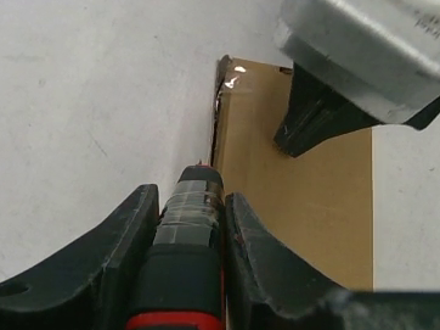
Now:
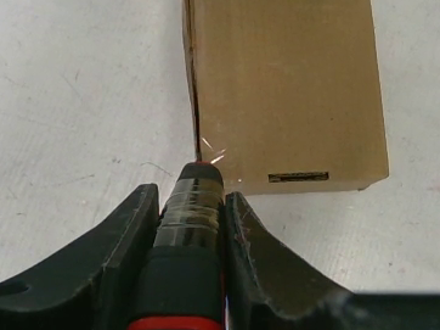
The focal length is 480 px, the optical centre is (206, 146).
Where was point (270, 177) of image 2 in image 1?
out of view
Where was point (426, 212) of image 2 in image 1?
out of view
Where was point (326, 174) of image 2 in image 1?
out of view
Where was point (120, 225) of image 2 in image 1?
on the gripper
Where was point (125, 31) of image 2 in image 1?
hidden
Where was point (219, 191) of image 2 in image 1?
on the gripper
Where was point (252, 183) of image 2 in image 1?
out of view
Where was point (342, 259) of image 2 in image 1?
out of view
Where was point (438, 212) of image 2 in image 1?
out of view
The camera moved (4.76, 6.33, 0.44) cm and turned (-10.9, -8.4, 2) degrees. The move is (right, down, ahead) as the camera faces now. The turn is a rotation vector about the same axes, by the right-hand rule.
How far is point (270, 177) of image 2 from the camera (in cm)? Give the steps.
Match in image 1: out of view, so can't triangulate
Estimated depth ≈ 23.7 cm
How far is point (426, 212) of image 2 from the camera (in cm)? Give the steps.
Match in image 1: out of view, so can't triangulate
Estimated depth ≈ 28.4 cm
